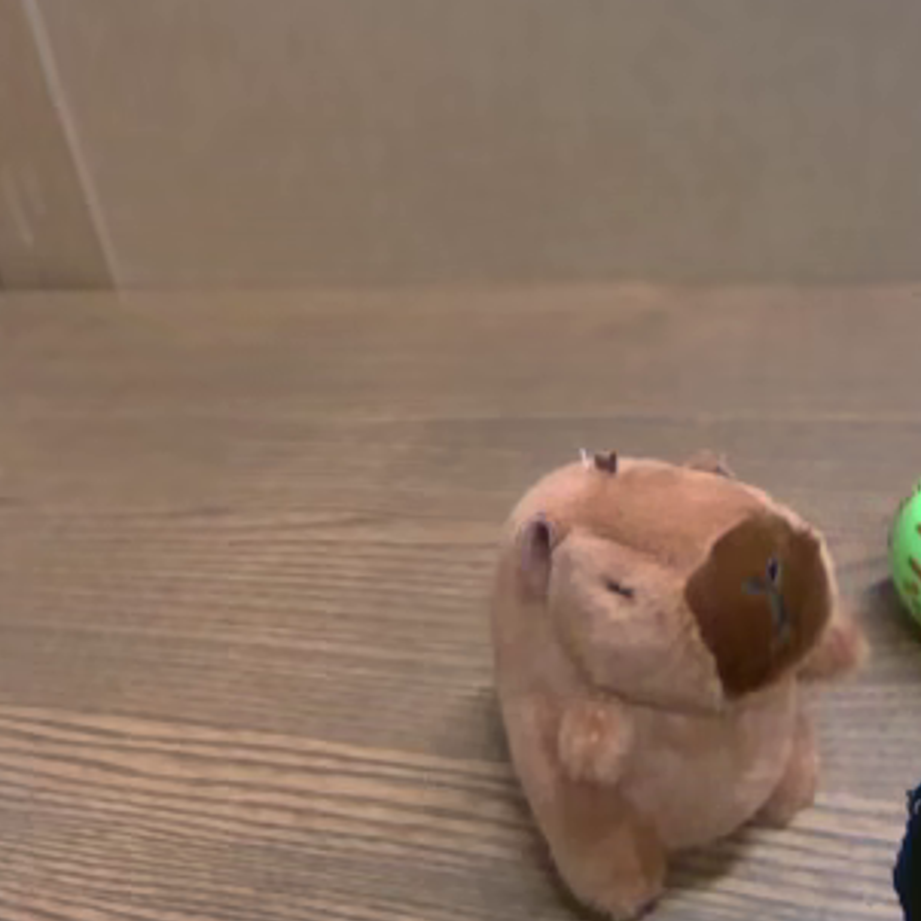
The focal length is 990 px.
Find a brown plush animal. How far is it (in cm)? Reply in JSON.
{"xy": [672, 617], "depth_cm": 21.0}
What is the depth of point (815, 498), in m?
0.40
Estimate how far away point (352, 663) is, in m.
0.35
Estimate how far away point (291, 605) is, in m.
0.38
